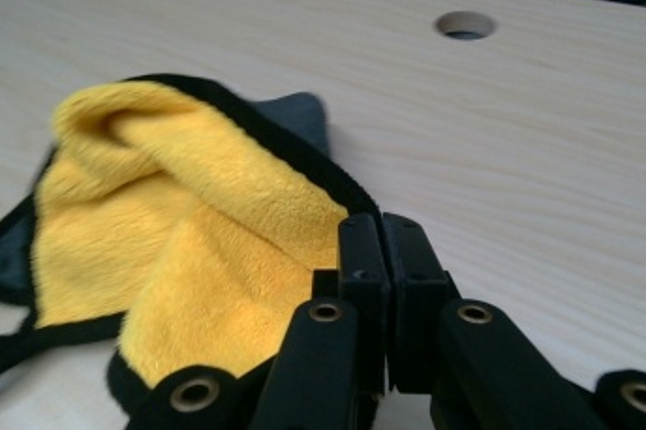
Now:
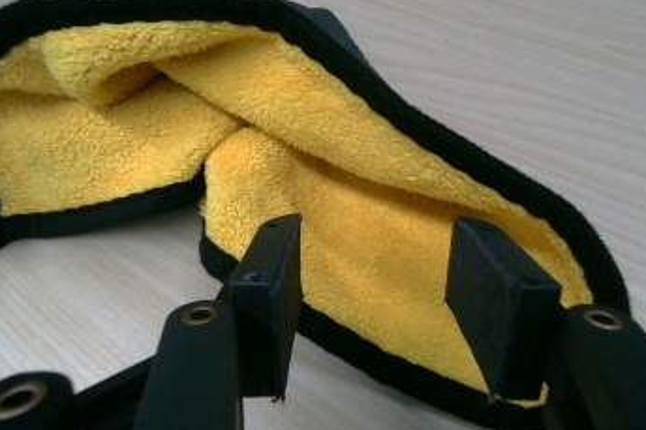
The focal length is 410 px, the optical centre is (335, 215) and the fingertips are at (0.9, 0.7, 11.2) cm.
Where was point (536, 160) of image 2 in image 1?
[530, 248]
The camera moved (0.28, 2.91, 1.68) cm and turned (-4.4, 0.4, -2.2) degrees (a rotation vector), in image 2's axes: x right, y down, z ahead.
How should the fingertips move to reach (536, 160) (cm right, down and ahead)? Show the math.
In image 1: (530, 248)
Lens distortion: small
Corrected for the turn = (530, 248) rotated by (4.4, -0.4, 2.2) degrees = (525, 224)
Disparity in y = 224 − 160 = 64 px
Pixels from centre = 224 − 215 = 9 px
Depth = (focal length × move down − pixels from centre × move ahead) / disparity = (410 × 2.91 − 9 × 1.68) / 64 = (1193.1 − 15.12) / 64 = 1177.98 / 64 = 18.4 cm
Right of the camera = (x − centre x) × depth / focal length = (536 − 335) × 18.4 / 410 = 9.0 cm
Down from the camera = (y − centre y) × depth / focal length = (160 − 215) × 18.4 / 410 = -2.5 cm
From the fingertips = (right, down, depth) − fingertips = (9.0, -2.5, 18.4) − (0.9, 0.7, 11.2) = (8.1, -3.2, 7.2) cm
Between the fingers? no
